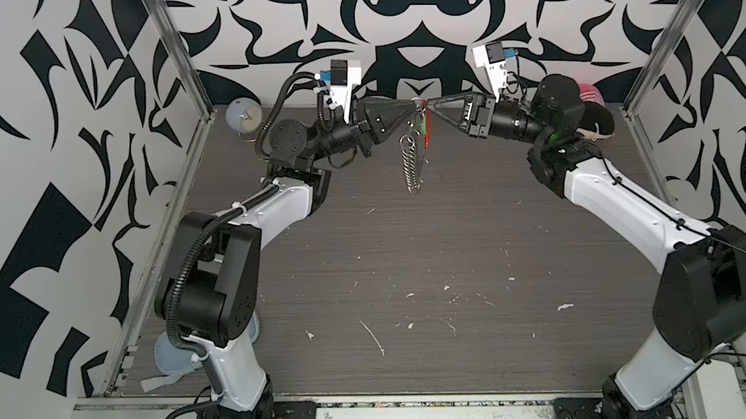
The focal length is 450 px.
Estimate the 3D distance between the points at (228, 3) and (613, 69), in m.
0.989
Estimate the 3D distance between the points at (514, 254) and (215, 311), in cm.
65.3
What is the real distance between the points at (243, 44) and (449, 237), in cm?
70.2
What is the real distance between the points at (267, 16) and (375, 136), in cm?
53.9
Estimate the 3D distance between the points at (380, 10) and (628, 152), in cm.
74.3
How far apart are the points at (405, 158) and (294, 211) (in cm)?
19.5
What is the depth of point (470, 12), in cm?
107.6
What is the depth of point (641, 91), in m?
1.220
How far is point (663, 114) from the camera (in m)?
1.122
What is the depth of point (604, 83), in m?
1.245
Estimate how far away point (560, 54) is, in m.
1.173
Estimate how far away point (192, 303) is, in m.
0.487
